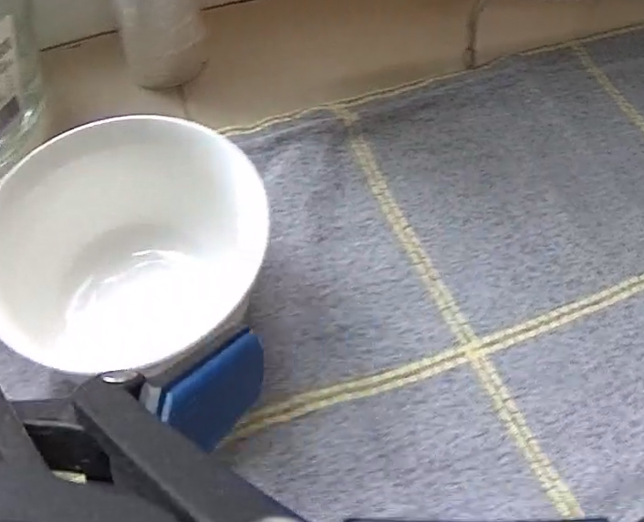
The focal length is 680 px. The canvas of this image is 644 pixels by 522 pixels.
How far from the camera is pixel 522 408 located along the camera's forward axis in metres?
0.243

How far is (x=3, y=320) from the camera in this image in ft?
0.694

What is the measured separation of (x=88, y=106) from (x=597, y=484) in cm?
31.0

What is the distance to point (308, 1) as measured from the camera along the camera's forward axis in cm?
41.2

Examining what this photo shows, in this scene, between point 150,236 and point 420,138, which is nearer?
point 150,236

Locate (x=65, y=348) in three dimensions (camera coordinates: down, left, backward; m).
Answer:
(0.034, 0.097, -0.242)

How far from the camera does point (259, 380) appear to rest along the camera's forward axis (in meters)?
0.138

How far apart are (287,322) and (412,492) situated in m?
0.081

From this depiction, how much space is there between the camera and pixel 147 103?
1.167 ft

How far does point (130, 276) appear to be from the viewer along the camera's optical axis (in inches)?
10.78

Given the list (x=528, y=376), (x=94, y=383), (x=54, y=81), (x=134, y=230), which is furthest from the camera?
(x=54, y=81)

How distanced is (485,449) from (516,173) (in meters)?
0.142

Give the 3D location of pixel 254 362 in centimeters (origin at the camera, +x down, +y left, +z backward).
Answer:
(2.0, 1.4, -13.7)

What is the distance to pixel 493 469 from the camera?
0.229 meters

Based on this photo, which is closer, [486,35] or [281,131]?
[281,131]

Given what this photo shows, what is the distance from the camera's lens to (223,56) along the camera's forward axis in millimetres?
379

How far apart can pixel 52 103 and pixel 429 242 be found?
225 millimetres

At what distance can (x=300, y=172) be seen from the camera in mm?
312

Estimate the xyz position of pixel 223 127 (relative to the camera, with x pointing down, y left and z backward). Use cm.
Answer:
(-6.7, 5.1, -34.2)

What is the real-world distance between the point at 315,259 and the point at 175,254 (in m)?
0.058

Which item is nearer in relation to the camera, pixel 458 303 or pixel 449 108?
pixel 458 303

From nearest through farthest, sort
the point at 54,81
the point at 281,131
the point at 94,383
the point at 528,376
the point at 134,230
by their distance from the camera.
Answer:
the point at 94,383 < the point at 528,376 < the point at 134,230 < the point at 281,131 < the point at 54,81

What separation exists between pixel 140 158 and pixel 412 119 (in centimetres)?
14.3
